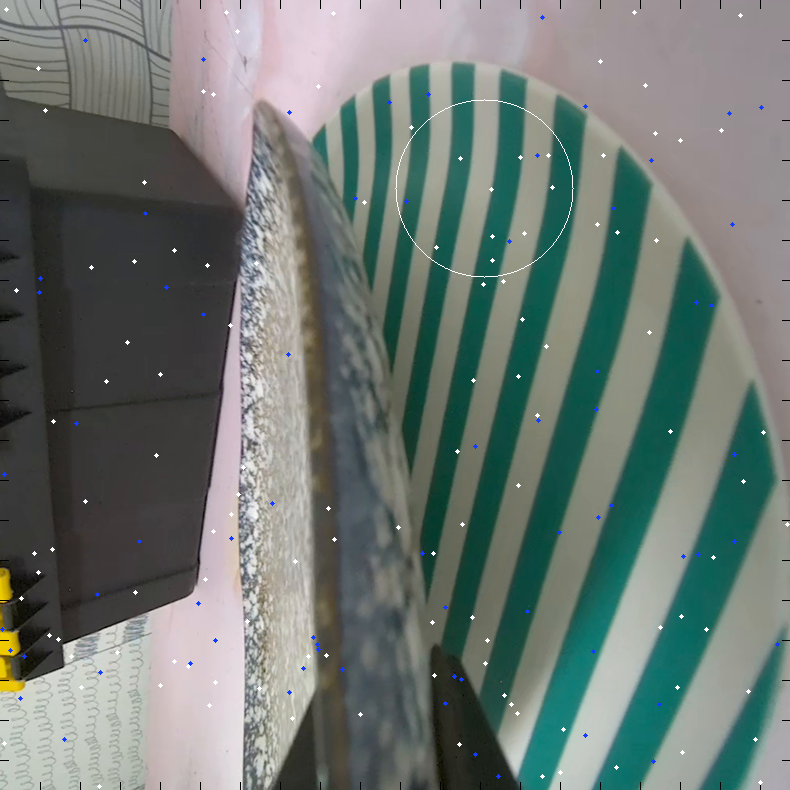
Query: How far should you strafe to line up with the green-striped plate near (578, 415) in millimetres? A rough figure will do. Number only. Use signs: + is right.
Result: +49
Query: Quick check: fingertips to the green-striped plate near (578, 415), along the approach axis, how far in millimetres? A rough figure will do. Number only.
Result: 57
